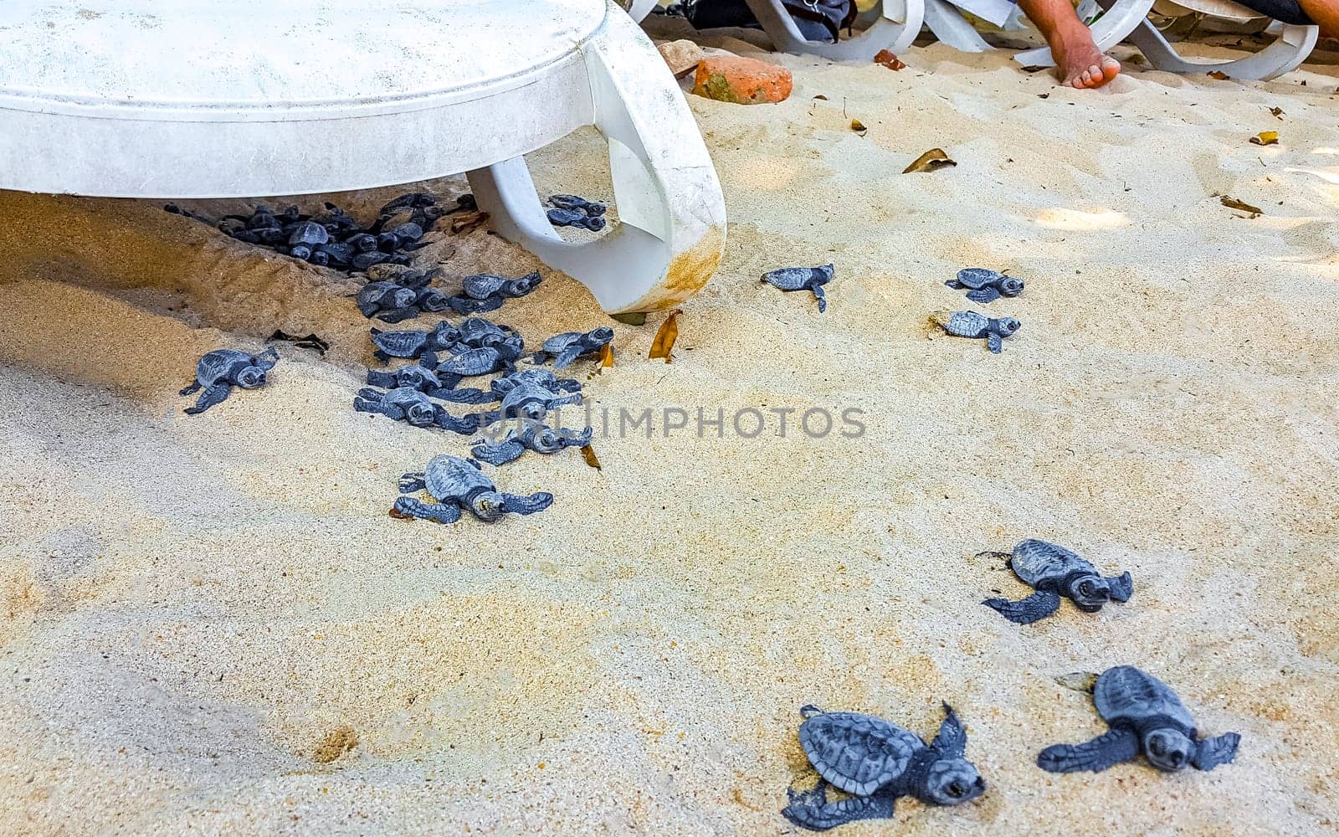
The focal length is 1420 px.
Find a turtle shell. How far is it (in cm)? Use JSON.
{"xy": [857, 750], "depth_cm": 54.5}
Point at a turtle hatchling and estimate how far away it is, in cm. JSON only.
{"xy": [1141, 730], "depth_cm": 55.2}
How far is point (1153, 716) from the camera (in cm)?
55.0
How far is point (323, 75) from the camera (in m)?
0.68
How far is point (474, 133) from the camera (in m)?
0.72
